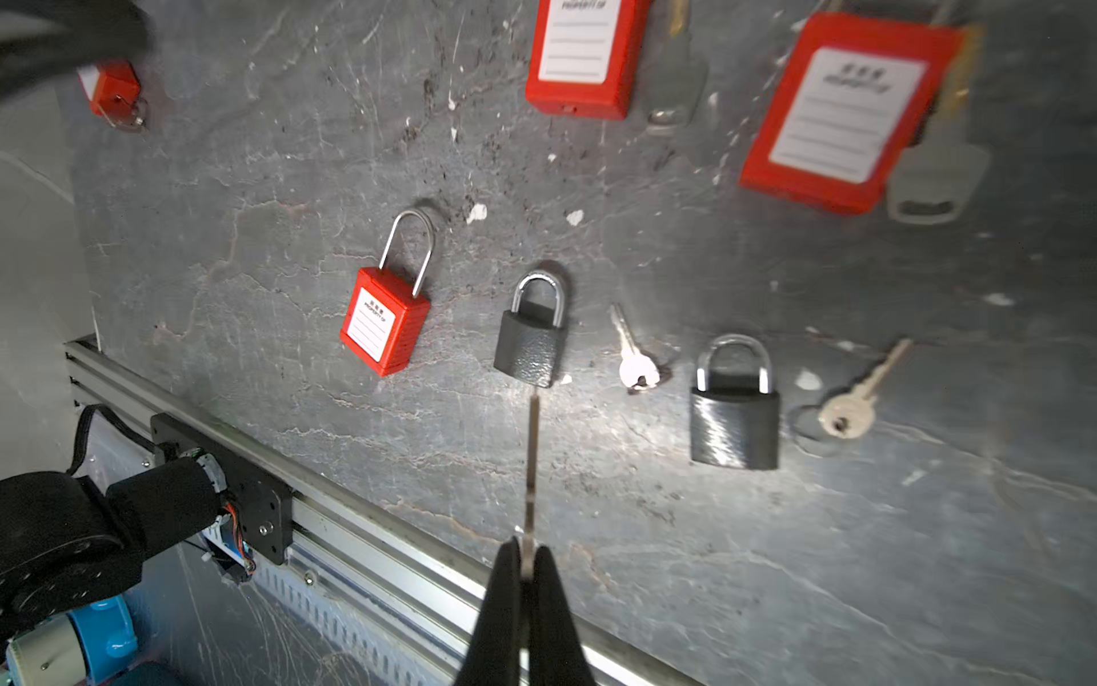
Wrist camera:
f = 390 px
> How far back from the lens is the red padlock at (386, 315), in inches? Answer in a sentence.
The red padlock at (386, 315) appears at a camera distance of 8.2 in.
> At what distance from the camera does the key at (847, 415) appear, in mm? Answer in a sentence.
The z-distance from the camera to the key at (847, 415) is 143 mm.
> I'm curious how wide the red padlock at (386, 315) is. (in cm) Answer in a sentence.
The span of the red padlock at (386, 315) from edge to edge is 4.1 cm.
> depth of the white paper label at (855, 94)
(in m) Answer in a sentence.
From where the picture was taken, the white paper label at (855, 94) is about 0.113 m away.
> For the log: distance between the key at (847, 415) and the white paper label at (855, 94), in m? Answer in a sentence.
The real-world distance between the key at (847, 415) and the white paper label at (855, 94) is approximately 0.101 m.
